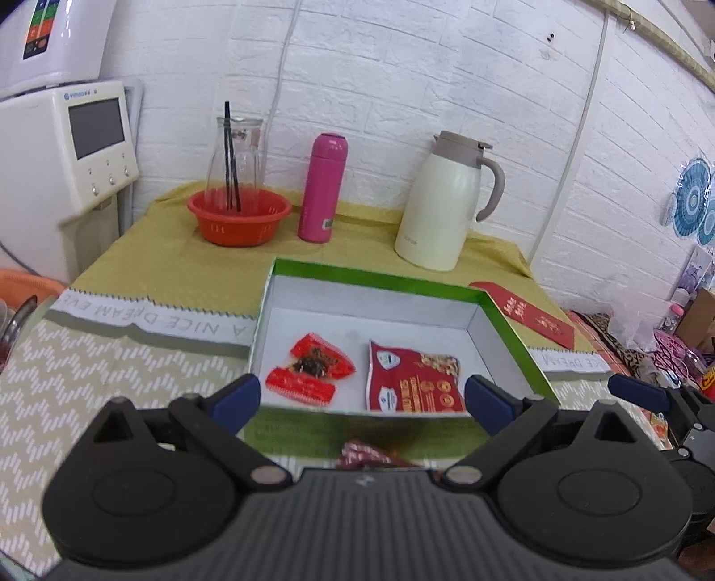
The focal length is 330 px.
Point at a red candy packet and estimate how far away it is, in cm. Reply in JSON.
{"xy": [310, 368], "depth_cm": 31.6}
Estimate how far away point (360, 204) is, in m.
0.674
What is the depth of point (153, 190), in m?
0.583
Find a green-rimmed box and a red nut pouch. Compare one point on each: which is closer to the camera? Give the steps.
Green-rimmed box: at (375, 278), depth ≈ 40.5 cm
Red nut pouch: at (413, 377), depth ≈ 34.2 cm
Depths: 34.2 < 40.5
Closer: red nut pouch
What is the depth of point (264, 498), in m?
0.051
